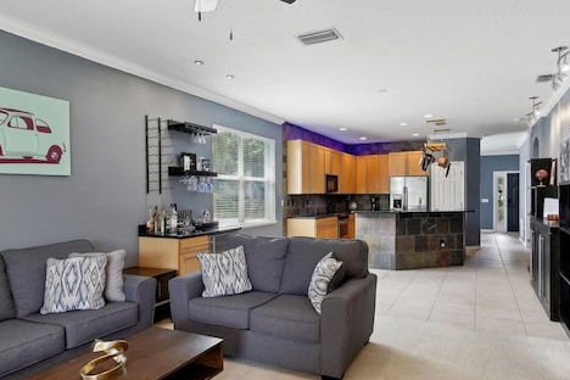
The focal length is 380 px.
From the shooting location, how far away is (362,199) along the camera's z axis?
10.2 metres

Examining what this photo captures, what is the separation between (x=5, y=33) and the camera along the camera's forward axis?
317 cm

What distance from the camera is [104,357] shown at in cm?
206

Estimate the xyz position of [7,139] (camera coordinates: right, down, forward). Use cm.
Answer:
(-223, -41, 315)

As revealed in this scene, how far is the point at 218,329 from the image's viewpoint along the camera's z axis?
3.05 metres

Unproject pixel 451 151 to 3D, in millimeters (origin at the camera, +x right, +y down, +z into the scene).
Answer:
(3946, -906, 8998)

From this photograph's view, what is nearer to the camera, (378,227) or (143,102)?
(143,102)

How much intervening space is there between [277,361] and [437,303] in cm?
254

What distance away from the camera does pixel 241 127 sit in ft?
20.1

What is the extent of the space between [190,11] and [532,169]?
5.12 meters

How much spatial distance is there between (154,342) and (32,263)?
4.48 ft

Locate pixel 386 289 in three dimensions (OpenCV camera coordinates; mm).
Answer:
(1400, 1366, 5234)

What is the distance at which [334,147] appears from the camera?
9607 mm

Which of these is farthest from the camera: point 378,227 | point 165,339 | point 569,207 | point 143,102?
point 378,227

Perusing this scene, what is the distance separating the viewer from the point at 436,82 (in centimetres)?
472

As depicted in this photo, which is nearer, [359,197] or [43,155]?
[43,155]

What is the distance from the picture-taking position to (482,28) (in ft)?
10.5

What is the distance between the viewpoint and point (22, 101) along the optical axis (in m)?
3.25

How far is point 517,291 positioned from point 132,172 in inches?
201

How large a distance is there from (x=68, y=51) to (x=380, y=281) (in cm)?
479

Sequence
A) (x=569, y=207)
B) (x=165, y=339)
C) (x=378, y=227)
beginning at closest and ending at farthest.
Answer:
(x=165, y=339) → (x=569, y=207) → (x=378, y=227)

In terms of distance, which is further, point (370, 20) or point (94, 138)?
point (94, 138)

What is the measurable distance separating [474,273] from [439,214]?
3.64 feet
